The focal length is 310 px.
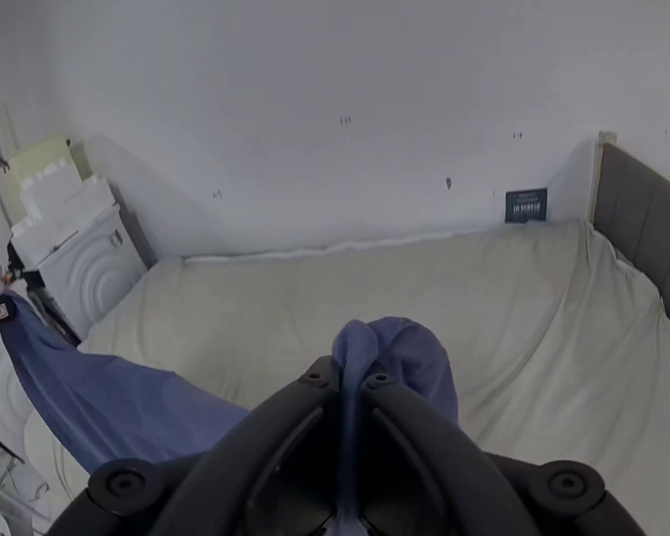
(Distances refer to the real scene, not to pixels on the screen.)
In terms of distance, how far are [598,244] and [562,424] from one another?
24.54 inches

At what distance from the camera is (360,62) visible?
86.6cm

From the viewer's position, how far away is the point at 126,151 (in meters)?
1.259

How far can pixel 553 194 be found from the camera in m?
0.974

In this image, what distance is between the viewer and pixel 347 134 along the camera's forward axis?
3.373 ft

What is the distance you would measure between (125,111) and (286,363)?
136.0 centimetres

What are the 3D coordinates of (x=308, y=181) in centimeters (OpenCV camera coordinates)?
(-10.5, -33.5, 116.4)

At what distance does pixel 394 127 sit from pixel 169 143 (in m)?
0.986

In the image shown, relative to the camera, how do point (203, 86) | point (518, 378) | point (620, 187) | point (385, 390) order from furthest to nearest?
point (203, 86) → point (620, 187) → point (518, 378) → point (385, 390)

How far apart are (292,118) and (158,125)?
66.2 cm

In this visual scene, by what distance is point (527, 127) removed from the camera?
0.863 metres

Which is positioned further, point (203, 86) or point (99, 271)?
point (99, 271)

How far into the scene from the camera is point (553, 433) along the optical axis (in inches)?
17.53

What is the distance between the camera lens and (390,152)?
103.4 cm

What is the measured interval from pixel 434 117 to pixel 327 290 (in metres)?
0.684

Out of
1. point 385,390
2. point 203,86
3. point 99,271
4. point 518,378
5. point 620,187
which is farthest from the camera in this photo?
point 99,271

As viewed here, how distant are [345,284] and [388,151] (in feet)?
1.622

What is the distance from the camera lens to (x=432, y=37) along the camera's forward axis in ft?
2.517

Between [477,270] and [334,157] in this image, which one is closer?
[477,270]

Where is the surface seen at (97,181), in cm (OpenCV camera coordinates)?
(-122.6, -39.5, 124.0)

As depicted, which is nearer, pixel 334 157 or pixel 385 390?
pixel 385 390

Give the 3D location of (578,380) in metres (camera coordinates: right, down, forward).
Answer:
(0.502, 0.258, 0.496)

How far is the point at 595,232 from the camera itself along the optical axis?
31.20 inches
